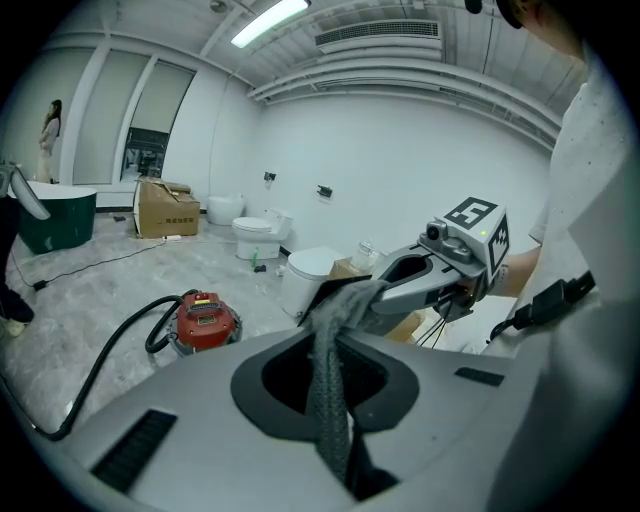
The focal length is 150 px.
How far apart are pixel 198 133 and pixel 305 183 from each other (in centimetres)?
225.6

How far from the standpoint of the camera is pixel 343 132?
1608mm

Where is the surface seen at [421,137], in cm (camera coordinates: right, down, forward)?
(108.7, -123.1, 117.3)

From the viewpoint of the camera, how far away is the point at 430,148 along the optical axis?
1153 millimetres

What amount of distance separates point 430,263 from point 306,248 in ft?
6.514

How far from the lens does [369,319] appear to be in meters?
0.152

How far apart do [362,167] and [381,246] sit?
3.072 ft

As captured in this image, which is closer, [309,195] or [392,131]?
[392,131]

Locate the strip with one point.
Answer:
(326, 391)

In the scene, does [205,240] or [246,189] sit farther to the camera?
[246,189]

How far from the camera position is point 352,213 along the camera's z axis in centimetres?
171.1

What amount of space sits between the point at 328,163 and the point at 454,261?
202.1 cm

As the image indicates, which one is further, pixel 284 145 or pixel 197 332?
pixel 284 145

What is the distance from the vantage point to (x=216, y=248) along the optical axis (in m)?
1.725

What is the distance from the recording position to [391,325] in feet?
0.542

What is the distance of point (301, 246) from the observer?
215.8 centimetres

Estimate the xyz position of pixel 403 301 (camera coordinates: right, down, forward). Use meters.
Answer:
(0.087, 0.049, 0.139)

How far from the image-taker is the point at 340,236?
1826 mm
